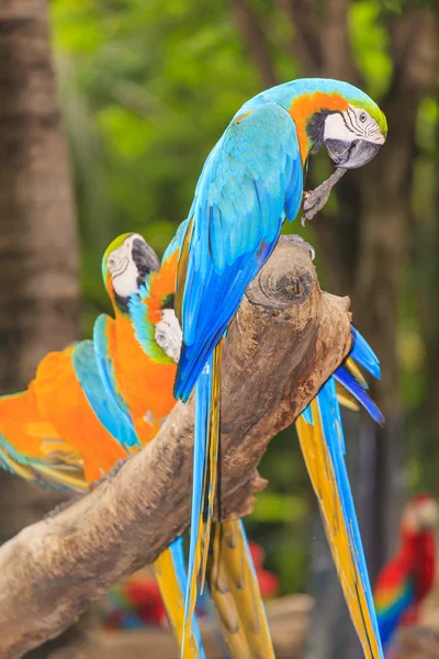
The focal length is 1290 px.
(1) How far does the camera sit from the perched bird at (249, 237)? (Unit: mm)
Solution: About 1601 mm from the camera.
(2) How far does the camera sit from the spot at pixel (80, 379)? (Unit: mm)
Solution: About 1959 mm from the camera.
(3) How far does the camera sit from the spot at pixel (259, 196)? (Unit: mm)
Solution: About 1608 mm from the camera.
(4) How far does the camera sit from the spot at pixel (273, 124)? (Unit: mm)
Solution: About 1618 mm from the camera.
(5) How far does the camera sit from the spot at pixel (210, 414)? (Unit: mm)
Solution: About 1627 mm from the camera.
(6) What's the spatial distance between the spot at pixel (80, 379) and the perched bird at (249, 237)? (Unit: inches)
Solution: That's roughly 18.7 in.
